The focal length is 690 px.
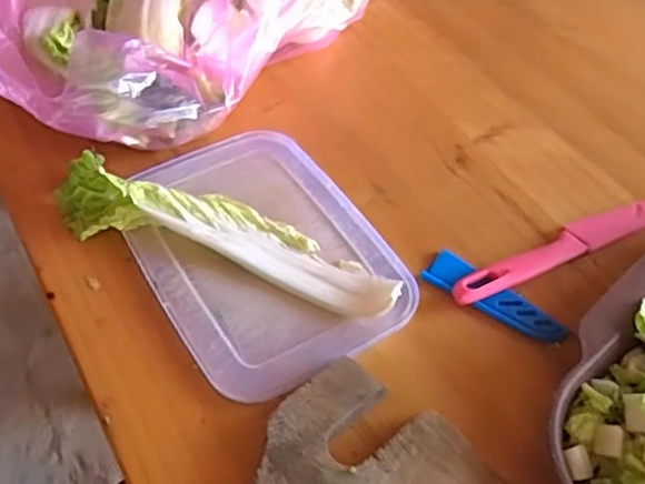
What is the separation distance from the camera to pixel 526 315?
40.2 cm

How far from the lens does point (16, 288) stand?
1389 millimetres

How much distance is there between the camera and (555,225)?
0.452 meters

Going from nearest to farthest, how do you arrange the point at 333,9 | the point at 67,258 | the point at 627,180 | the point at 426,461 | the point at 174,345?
the point at 426,461 → the point at 174,345 → the point at 67,258 → the point at 627,180 → the point at 333,9

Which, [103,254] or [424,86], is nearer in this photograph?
[103,254]

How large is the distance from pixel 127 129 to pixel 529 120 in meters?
0.296

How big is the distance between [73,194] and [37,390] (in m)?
0.860

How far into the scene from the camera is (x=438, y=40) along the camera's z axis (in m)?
0.589

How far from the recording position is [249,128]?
513mm

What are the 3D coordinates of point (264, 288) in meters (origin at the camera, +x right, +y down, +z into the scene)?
(-0.035, 0.027, 0.410)

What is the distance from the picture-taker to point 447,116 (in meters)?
0.525

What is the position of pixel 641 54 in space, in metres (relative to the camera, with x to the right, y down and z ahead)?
(0.266, -0.156, 0.574)

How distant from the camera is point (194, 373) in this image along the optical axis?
37.5 centimetres

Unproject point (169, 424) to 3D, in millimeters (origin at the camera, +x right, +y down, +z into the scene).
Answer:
(-80, 95, 358)

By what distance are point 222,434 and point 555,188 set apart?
0.915 feet

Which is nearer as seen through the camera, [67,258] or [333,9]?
[67,258]

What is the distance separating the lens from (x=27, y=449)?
3.748ft

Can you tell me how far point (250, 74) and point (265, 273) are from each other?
0.164 metres

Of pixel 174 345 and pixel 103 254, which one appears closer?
pixel 174 345

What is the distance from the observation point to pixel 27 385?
1193 millimetres

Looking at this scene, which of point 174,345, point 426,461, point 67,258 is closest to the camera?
point 426,461

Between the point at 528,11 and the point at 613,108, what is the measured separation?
0.444 feet

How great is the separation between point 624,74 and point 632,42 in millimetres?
47
